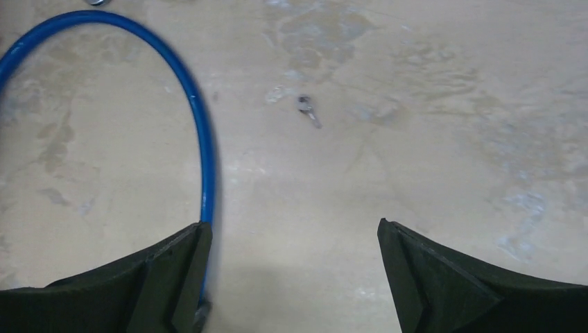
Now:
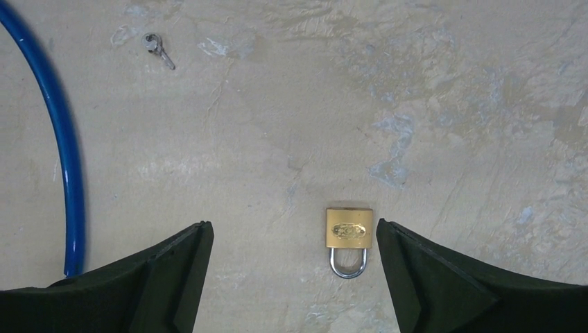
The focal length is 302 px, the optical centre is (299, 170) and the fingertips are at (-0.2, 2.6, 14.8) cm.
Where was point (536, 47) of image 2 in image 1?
out of view
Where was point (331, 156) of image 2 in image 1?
[458, 223]
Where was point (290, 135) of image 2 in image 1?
[421, 199]
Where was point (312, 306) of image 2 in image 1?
out of view
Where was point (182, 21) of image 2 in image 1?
[332, 86]
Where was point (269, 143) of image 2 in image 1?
[401, 204]
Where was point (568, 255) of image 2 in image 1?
out of view
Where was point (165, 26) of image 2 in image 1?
[316, 90]
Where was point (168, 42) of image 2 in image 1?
[317, 104]
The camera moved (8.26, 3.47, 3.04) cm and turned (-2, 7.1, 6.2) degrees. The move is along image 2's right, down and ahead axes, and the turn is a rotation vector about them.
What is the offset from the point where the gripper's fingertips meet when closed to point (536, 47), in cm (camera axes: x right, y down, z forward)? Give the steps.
Same point in image 1: out of view, so can't triangulate
Estimated depth ≈ 23.1 cm
Right of the camera ≈ 18.4 cm
Down from the camera ≈ -9.6 cm
From the fingertips = (right, down, depth) - fingertips = (18.4, -9.6, 23.1) - (-0.2, 2.6, 14.8) = (18.6, -12.2, 8.3) cm
Between the fingers? no
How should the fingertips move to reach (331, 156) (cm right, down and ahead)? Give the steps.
Same point in image 1: (458, 223)
Lens distortion: small
Without the rotation = (458, 223) rotated by (2, -7.1, -6.2) degrees = (416, 195)
Shift in x = 416 - 331 = 85 px
Pixels from centre = 416 - 299 = 117 px
Depth = (focal length * move right - pixels from centre * move ahead) / shift = (302 * 8.26 - 117 * 3.04) / 85 = (2494.52 - 355.68) / 85 = 2138.84 / 85 = 25.2 cm
Right of the camera = (x - centre x) * depth / focal length = (331 - 299) * 25.2 / 302 = 2.7 cm
Down from the camera = (y - centre y) * depth / focal length = (156 - 170) * 25.2 / 302 = -1.2 cm
From the fingertips = (right, down, depth) - fingertips = (2.7, -1.2, 25.2) - (-0.2, 2.6, 14.8) = (2.9, -3.8, 10.4) cm
Between the fingers? no
